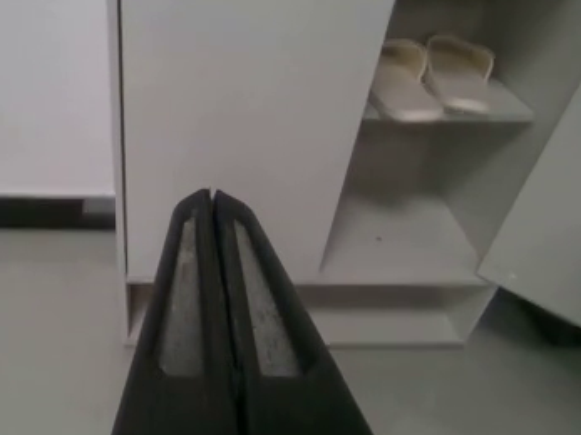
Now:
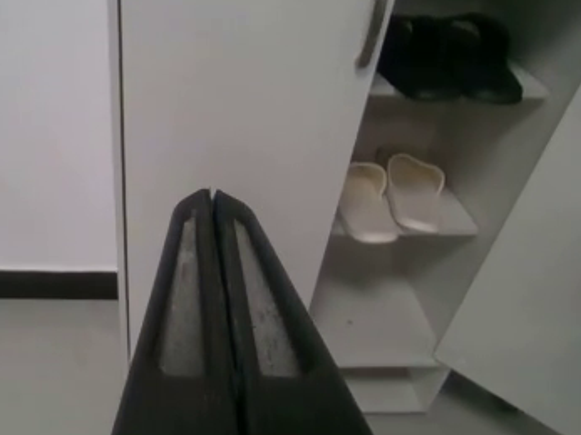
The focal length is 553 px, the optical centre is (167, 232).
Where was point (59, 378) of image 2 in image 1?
[47, 310]
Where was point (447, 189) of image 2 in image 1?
[495, 78]
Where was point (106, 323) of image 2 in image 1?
[101, 257]
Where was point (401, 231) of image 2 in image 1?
[444, 112]
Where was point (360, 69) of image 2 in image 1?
out of view
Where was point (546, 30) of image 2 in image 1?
out of view
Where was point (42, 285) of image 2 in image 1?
[30, 213]
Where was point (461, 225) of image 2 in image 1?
[514, 110]
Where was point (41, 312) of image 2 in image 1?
[28, 243]
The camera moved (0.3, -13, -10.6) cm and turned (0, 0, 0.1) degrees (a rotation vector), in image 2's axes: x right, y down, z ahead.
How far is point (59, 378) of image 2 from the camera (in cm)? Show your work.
In image 1: (47, 310)
Lens distortion: small
With the camera's turn undone = (47, 310) rotated by (0, 0, -0.1) degrees = (47, 310)
Parallax in y = 310 − 378 = -68 px
Pixels from centre = 310 − 232 = 78 px
Depth = (focal length × move down − pixels from centre × move ahead) / parallax = (553 × (-13) − 78 × (-10.6)) / (-68) = (-7189 − (-826.8)) / (-68) = -6362.2 / (-68) = 93.6 cm
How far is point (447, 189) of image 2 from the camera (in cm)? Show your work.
In image 1: (495, 78)
Lens distortion: small
With the camera's turn undone = (495, 78) rotated by (0, 0, -0.1) degrees = (495, 77)
Parallax in y = 77 − 189 = -112 px
Pixels from centre = 77 − 232 = -155 px
Depth = (focal length × move down − pixels from centre × move ahead) / parallax = (553 × (-13) − (-155) × (-10.6)) / (-112) = (-7189 − 1643) / (-112) = -8832 / (-112) = 78.9 cm
